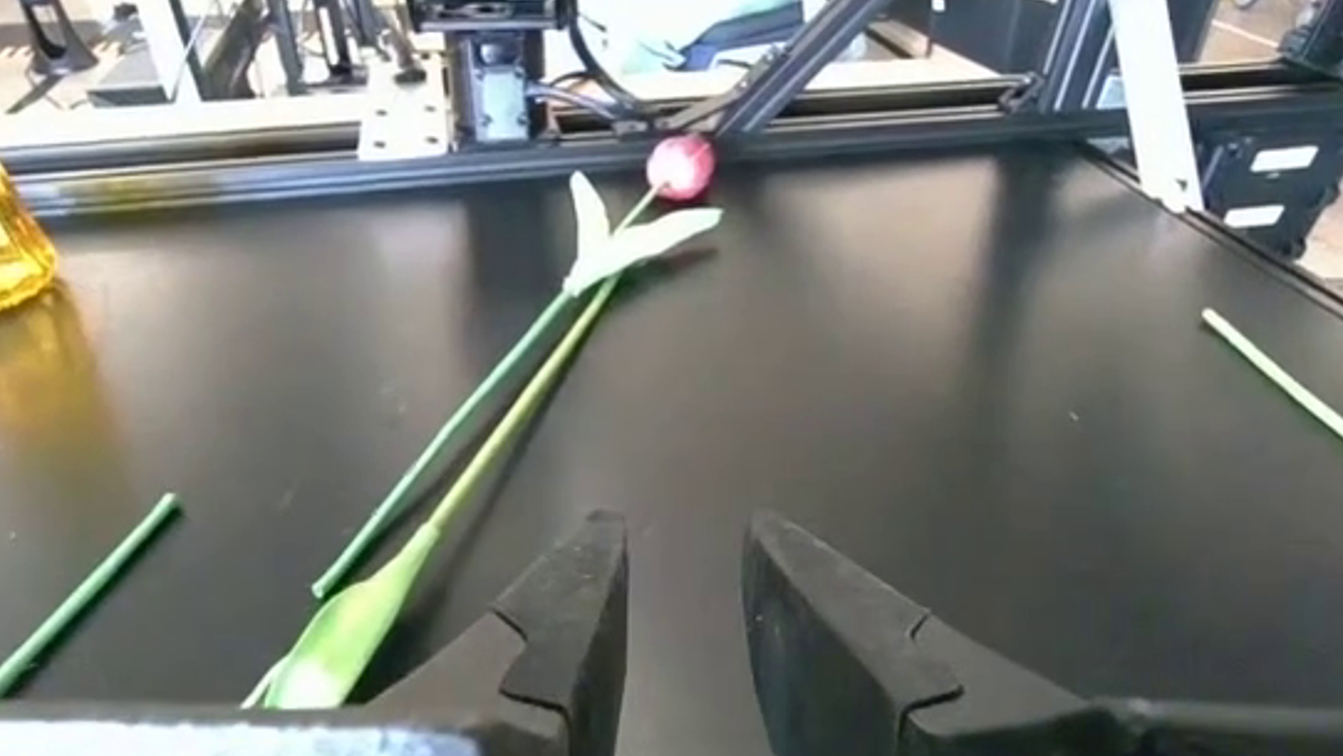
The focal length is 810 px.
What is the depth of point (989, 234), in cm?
41.9
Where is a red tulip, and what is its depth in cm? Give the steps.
Location: (682, 154)
Opposite edges: (647, 167), (714, 167)
Size in pixels = 714 - 647 = 67 px
Real size ~ 3.7 cm
Distance = focal length * real size / size in pixels = 810 * 3.7 / 67 = 44.7 cm
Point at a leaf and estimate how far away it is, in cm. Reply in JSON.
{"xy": [320, 670], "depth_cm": 19.7}
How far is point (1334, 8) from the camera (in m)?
0.553
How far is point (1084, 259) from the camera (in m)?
0.398
